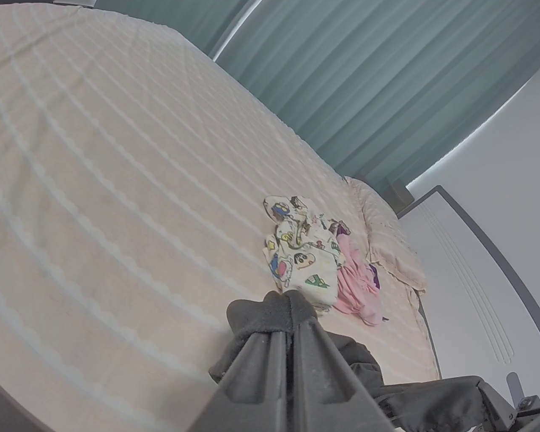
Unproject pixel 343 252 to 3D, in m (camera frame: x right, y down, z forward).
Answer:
(0.177, 0.090, 0.516)

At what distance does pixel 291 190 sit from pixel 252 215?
0.840 feet

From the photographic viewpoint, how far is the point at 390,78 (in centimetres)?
121.8

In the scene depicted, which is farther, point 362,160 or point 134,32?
point 362,160

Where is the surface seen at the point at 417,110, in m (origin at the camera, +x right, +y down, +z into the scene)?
(1.064, -0.762, 1.281)

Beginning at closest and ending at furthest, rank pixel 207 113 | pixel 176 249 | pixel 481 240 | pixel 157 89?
1. pixel 176 249
2. pixel 157 89
3. pixel 207 113
4. pixel 481 240

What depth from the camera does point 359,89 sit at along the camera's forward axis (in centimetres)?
132.0

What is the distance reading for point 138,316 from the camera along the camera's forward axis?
0.245m

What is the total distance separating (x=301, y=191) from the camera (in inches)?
31.09

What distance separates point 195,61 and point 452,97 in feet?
5.660

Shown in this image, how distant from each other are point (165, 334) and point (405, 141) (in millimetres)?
1801

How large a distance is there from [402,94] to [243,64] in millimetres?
1179

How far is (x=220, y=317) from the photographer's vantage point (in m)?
0.318

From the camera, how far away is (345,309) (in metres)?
0.511

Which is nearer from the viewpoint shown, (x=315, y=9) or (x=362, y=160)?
(x=315, y=9)

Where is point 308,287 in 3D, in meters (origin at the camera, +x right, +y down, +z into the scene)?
(0.071, 0.134, 0.398)

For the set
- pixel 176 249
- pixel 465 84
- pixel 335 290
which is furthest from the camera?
pixel 465 84

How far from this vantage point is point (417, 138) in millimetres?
1388

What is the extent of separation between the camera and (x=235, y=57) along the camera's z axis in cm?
138.4

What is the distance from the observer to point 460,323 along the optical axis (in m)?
0.634

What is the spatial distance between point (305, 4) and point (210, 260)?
168.2cm

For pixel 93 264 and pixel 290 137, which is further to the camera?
pixel 290 137

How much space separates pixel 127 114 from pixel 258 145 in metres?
0.463
